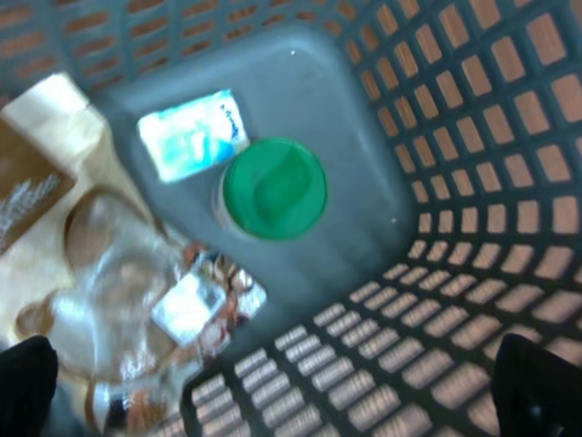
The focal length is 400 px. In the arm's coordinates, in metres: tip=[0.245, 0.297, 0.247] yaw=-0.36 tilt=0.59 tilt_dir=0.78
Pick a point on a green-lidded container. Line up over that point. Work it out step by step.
Green-lidded container: pixel (273, 189)
Spot straight below the gripper: (185, 286)
Gap right in the picture ~ 0.048 m
Gap up in the picture ~ 0.064 m
Picture right, in the arm's axes = (cos(yaw), sin(yaw)) = (cos(-0.36), sin(-0.36)) = (0.936, -0.352)
Picture up, in the arm's axes = (-sin(yaw), cos(yaw)) = (0.352, 0.936)
Move = gap right * picture right + gap up * picture up = 0.048 * (0.936, -0.352) + 0.064 * (0.352, 0.936) = (0.067, 0.043) m
Target = tip + move = (0.245, 0.297) + (0.067, 0.043) = (0.312, 0.340) m
Length of the move = sqrt(0.067**2 + 0.043**2) = 0.080 m
Already lined up (within 0.02 m)? 0.080 >= 0.02, so no
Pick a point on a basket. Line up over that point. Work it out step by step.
Basket: pixel (501, 83)
Spot straight below the gripper: (185, 286)
Gap right in the picture ~ 0.176 m
Gap up in the picture ~ 0.130 m
Picture right, in the arm's axes = (cos(yaw), sin(yaw)) = (cos(-0.36), sin(-0.36)) = (0.936, -0.352)
Picture up, in the arm's axes = (-sin(yaw), cos(yaw)) = (0.352, 0.936)
Move = gap right * picture right + gap up * picture up = 0.176 * (0.936, -0.352) + 0.130 * (0.352, 0.936) = (0.210, 0.060) m
Target = tip + move = (0.245, 0.297) + (0.210, 0.060) = (0.455, 0.357) m
Length of the move = sqrt(0.210**2 + 0.060**2) = 0.218 m
Already lined up (within 0.02 m)? 0.218 >= 0.02, so no
